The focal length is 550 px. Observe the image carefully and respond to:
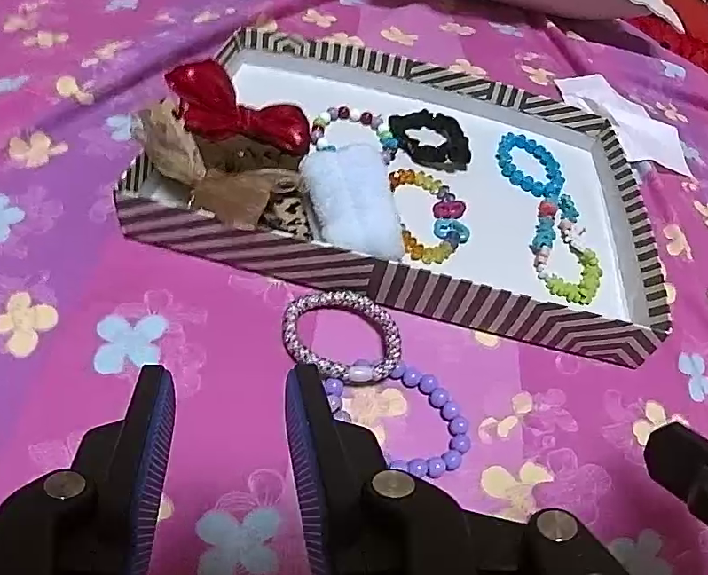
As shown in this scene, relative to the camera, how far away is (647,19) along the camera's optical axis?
0.72 m

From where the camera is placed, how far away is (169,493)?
8.48 inches

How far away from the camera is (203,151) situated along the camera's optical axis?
1.009 feet

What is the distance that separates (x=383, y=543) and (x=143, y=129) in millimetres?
282

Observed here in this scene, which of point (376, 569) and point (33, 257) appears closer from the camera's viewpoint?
point (376, 569)

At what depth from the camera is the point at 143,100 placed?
1.274ft

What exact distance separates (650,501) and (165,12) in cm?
60.0

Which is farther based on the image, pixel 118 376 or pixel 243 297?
pixel 243 297

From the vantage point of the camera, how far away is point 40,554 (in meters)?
0.06

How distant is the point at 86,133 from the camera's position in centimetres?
35.2

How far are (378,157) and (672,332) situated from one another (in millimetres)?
233

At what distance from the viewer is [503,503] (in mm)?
242

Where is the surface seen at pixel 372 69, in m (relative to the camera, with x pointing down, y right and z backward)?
(-0.178, 0.020, -0.429)

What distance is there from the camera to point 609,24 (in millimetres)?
688

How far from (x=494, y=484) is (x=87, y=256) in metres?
0.25

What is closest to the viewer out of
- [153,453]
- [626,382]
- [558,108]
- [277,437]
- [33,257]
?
[153,453]

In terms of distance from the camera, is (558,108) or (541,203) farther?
(558,108)

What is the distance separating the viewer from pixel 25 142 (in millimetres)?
327

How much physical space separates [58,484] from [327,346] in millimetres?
211

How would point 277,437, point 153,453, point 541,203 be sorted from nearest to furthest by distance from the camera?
point 153,453, point 277,437, point 541,203

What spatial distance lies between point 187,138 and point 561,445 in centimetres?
26.8

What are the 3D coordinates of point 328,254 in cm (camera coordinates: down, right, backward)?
(-1.7, -1.3, -27.5)

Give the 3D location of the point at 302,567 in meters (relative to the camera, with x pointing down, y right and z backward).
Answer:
(0.118, -0.016, -0.208)
